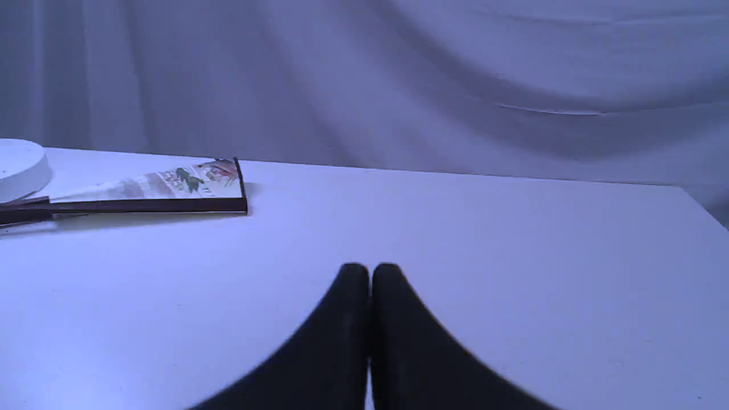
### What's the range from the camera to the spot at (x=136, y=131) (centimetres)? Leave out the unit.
155

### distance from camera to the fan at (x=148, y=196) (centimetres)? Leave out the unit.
57

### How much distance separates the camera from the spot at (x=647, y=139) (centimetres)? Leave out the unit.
144

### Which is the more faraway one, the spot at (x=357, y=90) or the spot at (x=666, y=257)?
spot at (x=357, y=90)

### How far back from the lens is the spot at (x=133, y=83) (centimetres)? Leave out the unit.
150

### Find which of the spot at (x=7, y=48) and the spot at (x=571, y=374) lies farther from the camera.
spot at (x=7, y=48)

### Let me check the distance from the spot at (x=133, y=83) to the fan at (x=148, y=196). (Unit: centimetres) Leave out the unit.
107

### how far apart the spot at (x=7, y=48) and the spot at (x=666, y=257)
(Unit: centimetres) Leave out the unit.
166

